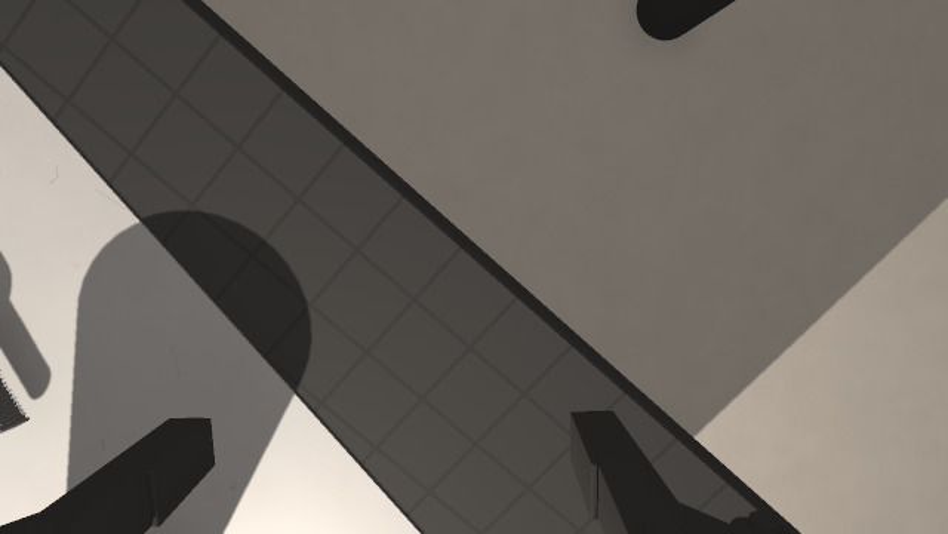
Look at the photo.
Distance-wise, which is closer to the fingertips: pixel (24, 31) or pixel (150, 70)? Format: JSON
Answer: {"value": "pixel (150, 70)"}
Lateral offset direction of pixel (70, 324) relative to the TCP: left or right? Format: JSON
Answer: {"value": "left"}
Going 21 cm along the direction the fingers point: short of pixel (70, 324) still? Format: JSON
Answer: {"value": false}
